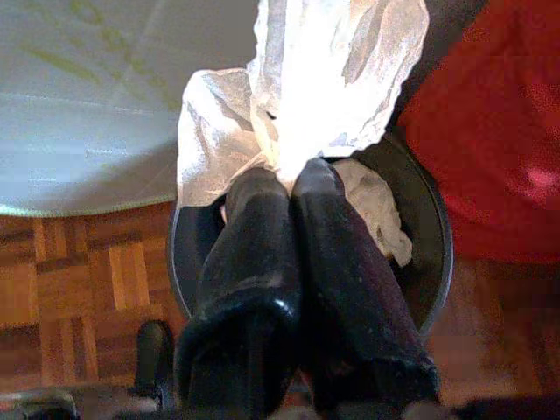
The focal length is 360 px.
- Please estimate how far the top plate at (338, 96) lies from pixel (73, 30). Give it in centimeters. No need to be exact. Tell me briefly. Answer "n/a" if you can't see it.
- n/a
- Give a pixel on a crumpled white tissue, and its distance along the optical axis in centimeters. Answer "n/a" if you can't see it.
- (329, 79), 9 centimeters
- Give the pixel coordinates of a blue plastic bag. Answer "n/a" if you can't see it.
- n/a
